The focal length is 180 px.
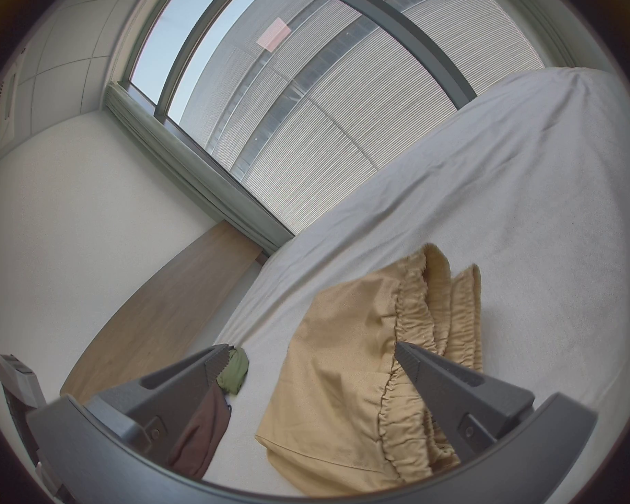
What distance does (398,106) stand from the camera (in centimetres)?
74.5

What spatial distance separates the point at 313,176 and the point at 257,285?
0.735 m

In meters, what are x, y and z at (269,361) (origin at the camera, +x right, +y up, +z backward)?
(-0.088, -0.214, -0.309)

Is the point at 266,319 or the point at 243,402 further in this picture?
the point at 266,319

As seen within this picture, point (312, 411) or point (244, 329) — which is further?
point (244, 329)

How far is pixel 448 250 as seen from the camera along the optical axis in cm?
18.9

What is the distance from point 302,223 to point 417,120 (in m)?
0.966

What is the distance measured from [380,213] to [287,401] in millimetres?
418

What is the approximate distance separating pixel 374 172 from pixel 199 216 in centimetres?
127.3

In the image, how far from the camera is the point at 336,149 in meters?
0.958

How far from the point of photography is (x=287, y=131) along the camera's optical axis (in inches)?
37.56

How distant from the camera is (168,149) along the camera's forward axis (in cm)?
95.5

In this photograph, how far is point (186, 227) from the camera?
108.7 centimetres

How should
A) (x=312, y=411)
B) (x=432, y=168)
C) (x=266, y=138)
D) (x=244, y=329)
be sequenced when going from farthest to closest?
(x=266, y=138) → (x=244, y=329) → (x=432, y=168) → (x=312, y=411)

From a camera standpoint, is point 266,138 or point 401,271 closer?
point 401,271

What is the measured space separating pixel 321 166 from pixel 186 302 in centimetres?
109.9

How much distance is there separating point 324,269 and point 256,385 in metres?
0.290

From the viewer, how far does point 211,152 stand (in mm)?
1132

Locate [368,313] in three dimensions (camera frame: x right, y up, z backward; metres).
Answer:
(0.054, -0.061, -0.170)

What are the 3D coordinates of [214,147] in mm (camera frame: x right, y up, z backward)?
(-746, 788, -1110)

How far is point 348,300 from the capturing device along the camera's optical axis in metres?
0.218

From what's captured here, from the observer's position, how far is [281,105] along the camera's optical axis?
0.883 metres

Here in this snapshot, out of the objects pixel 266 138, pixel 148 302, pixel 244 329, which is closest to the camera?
pixel 244 329
